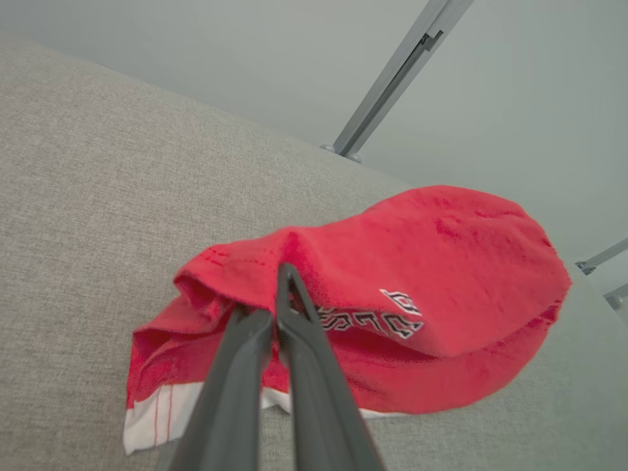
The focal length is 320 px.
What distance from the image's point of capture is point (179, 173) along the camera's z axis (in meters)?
0.22

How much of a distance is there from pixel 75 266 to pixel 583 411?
1.325 feet

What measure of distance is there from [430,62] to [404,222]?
51.1 centimetres

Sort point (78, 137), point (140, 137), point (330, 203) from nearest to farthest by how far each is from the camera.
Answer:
point (78, 137) < point (140, 137) < point (330, 203)

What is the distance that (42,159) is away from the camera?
0.17 metres

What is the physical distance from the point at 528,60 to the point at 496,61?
6.2 centimetres

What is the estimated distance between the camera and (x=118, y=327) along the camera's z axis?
0.459 feet

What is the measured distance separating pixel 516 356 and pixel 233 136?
0.921 feet

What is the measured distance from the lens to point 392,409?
176 millimetres

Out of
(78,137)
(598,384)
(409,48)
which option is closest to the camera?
(78,137)

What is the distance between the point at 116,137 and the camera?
21.4cm

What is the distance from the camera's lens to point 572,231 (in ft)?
3.31

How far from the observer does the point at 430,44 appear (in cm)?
57.2

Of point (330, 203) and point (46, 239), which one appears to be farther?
point (330, 203)

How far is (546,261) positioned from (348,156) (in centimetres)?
54.6

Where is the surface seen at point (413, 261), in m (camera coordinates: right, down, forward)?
(0.059, 0.016, 0.201)

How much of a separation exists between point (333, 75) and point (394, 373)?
1.762ft

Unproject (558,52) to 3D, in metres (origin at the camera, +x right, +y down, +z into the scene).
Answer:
(0.448, -0.336, 0.606)

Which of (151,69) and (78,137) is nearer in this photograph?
(78,137)

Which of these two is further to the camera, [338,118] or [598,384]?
[338,118]

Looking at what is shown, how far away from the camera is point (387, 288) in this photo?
0.445 ft

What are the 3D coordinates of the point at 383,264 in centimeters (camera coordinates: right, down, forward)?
(3.8, 1.6, 18.4)

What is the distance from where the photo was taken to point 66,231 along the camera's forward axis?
0.15 metres
